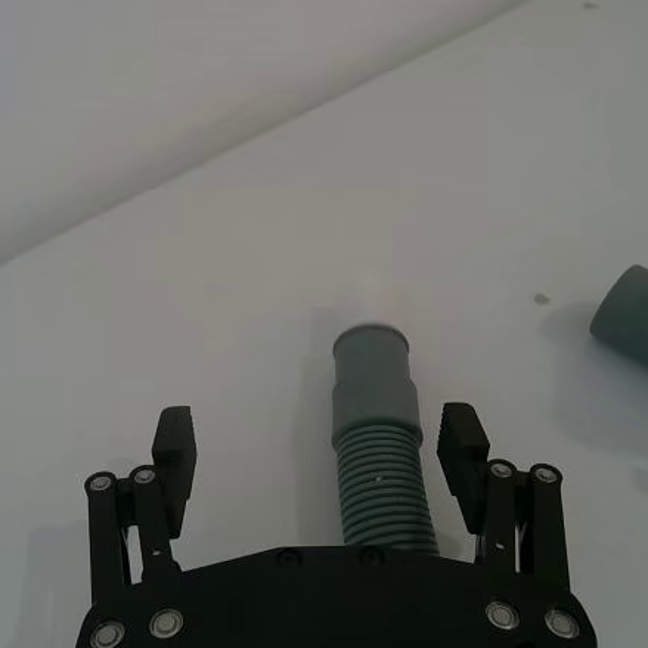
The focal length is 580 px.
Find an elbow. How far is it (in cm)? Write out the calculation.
Location: (380, 443)
Endpoints: (332, 448), (421, 435)
Size in pixels = sqrt((421 - 332)**2 + (448 - 435)**2) = 90 px
Actual size ~ 2.6 cm
Depth = focal length * actual size / size in pixels = 580 * 2.6 / 90 = 16.8 cm
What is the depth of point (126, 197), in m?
0.273
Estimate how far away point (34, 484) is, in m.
0.169
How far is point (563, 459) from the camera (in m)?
0.186
